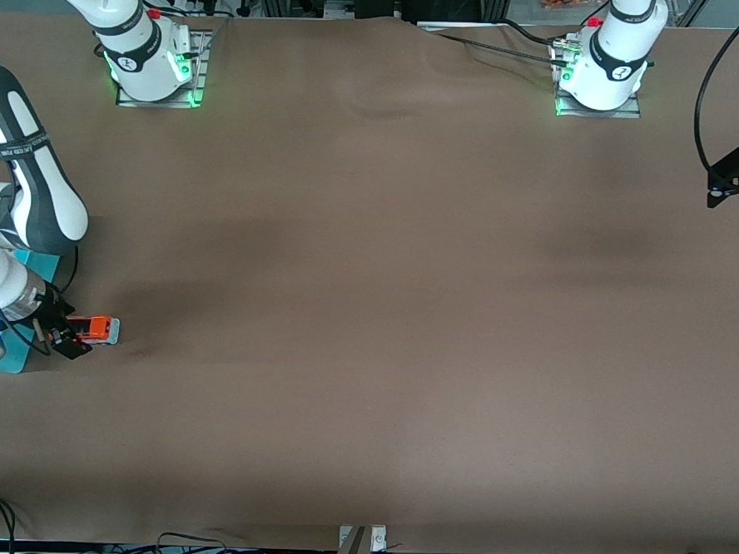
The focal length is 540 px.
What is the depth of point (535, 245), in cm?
114.0
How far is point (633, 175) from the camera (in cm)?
119.3
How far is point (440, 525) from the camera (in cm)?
96.8
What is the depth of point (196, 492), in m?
0.984
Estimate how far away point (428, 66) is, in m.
1.251
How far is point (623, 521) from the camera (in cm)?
96.9
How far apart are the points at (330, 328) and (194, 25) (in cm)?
83.8
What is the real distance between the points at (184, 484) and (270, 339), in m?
0.305
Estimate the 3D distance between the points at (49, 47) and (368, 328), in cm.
104.0
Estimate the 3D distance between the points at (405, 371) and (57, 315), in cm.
61.6
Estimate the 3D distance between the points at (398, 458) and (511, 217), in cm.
55.3
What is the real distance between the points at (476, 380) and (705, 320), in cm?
48.2
